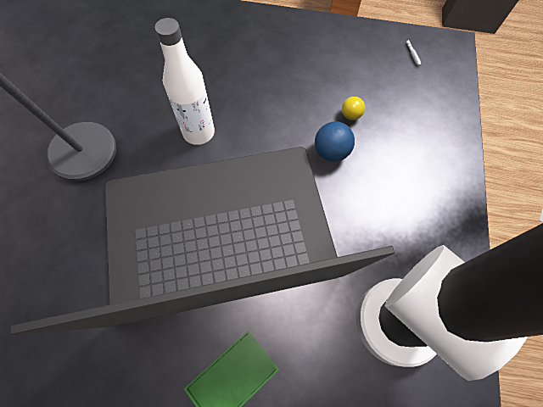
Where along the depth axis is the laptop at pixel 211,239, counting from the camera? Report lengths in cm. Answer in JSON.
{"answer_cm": 56.7}
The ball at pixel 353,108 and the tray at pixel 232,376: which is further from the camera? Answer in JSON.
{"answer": "ball"}
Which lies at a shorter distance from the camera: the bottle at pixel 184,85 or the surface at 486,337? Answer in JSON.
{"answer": "surface at 486,337"}
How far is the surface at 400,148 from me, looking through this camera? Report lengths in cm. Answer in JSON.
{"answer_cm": 65.5}
